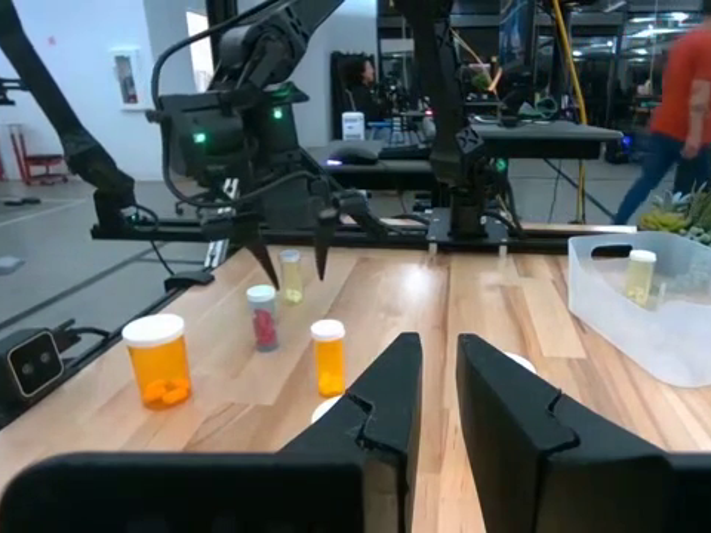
(1) Which one is less deep in the scene, the spot at (x=568, y=304) or the spot at (x=594, y=150)? Reply in plain English.
Solution: Going with the spot at (x=568, y=304).
(2) Could you work out the distance between the spot at (x=485, y=366) and the spot at (x=594, y=150)? Reply in plain English.
Solution: About 120.7 cm apart.
(3) The spot at (x=371, y=493) — depth? Reply in plain English.
Solution: 3.7 cm or so.
(4) What's farther from the viewpoint: the spot at (x=485, y=366) or the spot at (x=165, y=311)? Reply in plain English.
Solution: The spot at (x=165, y=311) is the more distant one.
(5) Tell me if the spot at (x=529, y=285) is beyond 38 cm from the camera.
Solution: yes
(6) Guess how far the spot at (x=562, y=338) is from the lens. Reply in plain English.
Solution: Roughly 47.7 cm.
